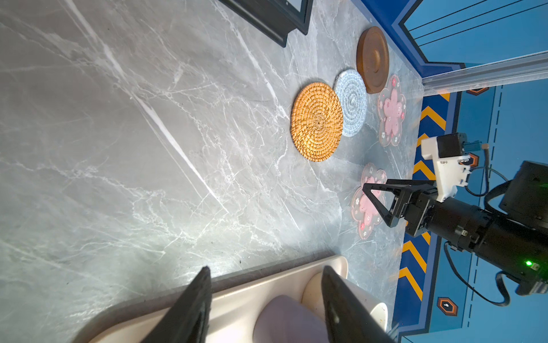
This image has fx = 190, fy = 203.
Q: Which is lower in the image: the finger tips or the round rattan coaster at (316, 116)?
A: the finger tips
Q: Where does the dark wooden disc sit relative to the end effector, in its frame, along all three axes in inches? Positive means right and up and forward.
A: +8.0, +4.0, +13.6
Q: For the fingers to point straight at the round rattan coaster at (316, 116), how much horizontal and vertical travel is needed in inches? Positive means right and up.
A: +3.0, +1.0
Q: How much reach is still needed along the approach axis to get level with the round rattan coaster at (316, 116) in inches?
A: 8.6
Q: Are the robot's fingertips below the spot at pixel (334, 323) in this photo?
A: no
